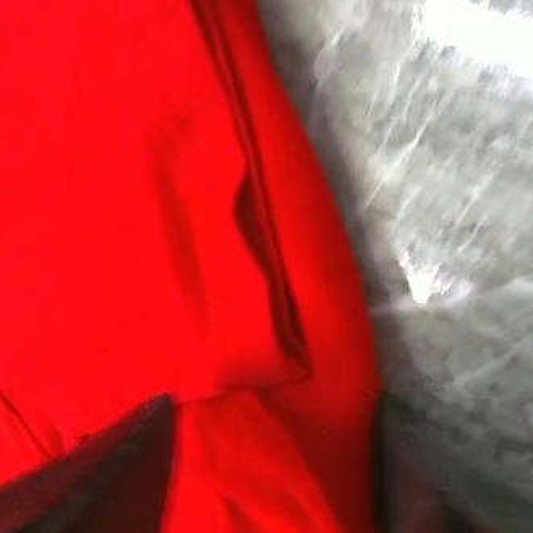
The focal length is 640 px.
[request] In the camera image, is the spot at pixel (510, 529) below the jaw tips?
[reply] Yes
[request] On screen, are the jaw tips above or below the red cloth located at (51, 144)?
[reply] Below
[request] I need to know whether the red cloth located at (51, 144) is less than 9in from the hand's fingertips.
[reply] Yes
